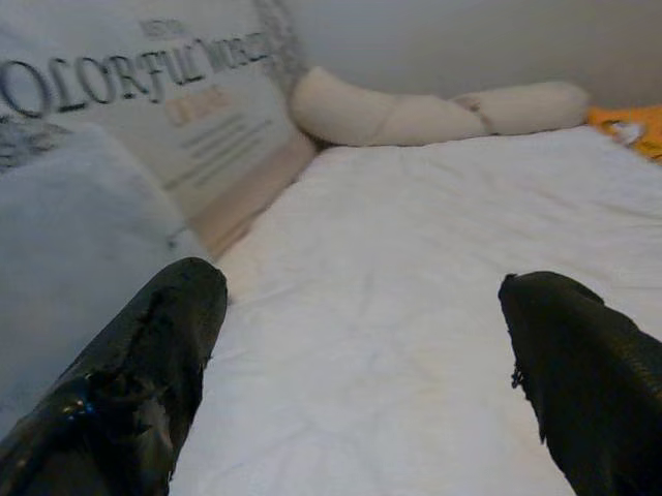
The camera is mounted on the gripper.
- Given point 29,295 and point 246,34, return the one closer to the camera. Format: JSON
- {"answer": "point 29,295"}
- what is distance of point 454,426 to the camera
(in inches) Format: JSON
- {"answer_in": 13.3}
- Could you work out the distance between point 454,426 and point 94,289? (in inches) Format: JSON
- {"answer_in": 12.2}
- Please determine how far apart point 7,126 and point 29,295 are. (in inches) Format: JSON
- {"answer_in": 9.1}
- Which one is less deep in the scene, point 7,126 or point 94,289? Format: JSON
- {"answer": "point 94,289"}
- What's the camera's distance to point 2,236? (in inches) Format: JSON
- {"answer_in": 11.9}
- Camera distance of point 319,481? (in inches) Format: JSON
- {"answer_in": 12.1}
